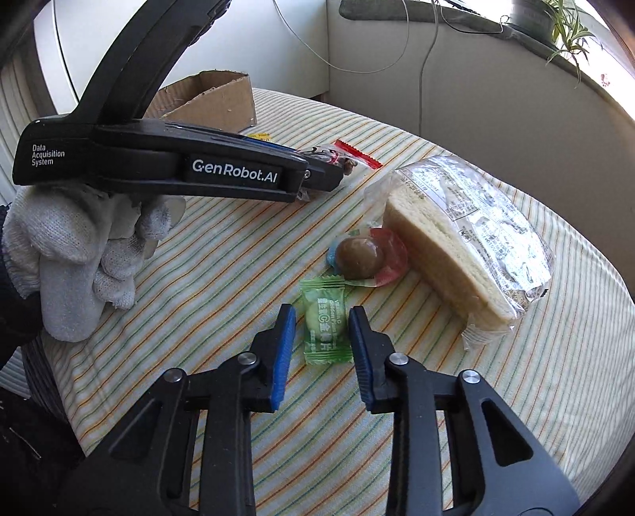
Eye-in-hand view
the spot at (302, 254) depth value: 6 in
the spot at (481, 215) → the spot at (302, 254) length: 4 in
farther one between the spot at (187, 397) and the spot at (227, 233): the spot at (227, 233)
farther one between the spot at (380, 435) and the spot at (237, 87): the spot at (237, 87)
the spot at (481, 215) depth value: 4 in
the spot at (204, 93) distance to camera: 7 in
